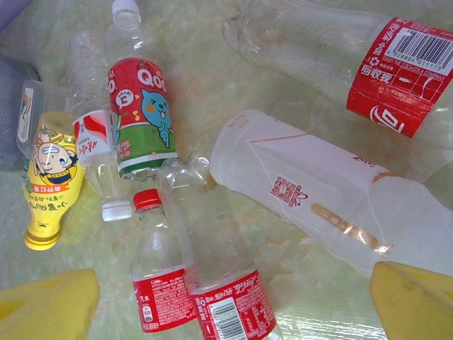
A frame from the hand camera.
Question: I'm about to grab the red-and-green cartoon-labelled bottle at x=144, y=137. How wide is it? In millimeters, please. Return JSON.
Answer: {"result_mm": 58}

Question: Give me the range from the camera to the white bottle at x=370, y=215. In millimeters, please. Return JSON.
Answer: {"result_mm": 156}

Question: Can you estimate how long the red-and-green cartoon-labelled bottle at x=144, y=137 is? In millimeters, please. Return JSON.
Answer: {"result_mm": 125}

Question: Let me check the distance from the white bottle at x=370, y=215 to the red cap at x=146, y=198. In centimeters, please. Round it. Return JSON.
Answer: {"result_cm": 21}

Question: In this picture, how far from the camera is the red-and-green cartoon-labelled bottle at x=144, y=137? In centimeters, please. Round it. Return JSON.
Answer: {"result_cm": 27}

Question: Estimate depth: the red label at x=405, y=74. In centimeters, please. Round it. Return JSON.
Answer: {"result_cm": 15}

